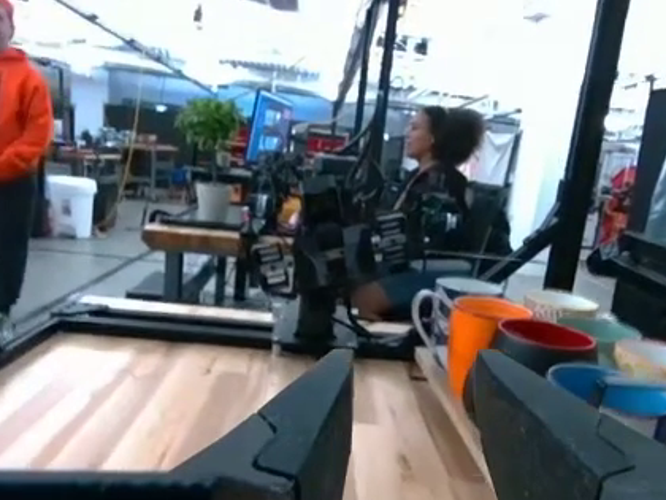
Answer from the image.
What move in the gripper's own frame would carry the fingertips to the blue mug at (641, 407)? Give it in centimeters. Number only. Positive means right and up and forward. (+16.5, -13.5, +19.2)
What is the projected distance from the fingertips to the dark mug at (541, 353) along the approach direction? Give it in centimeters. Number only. 28.4
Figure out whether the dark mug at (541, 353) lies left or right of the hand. right
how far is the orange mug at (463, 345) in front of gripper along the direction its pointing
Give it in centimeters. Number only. 38.6
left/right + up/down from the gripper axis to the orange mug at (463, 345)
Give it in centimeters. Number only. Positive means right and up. (+8.1, -18.7)
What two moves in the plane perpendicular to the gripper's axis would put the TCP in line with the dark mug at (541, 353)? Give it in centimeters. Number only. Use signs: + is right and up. (+12.7, -14.4)
